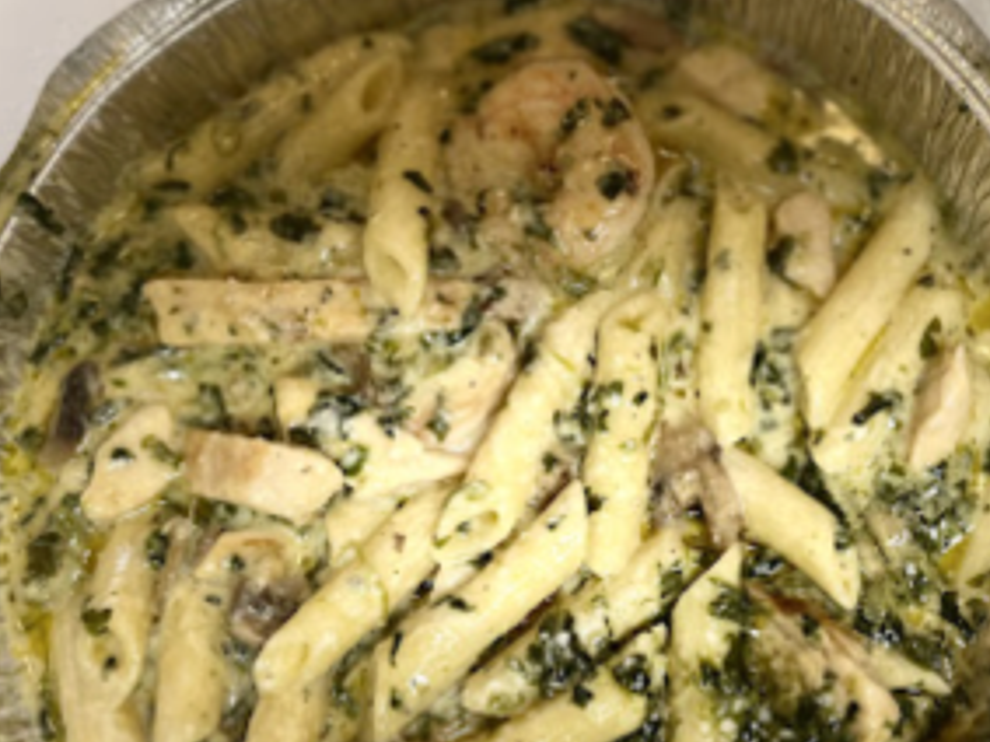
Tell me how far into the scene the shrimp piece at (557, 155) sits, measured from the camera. 44.2 centimeters from the camera.
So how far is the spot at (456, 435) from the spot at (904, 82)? The distance is about 11.1 centimeters.
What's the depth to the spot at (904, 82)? Maybe 45.2 centimeters.
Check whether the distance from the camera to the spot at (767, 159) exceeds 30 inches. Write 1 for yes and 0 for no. 0
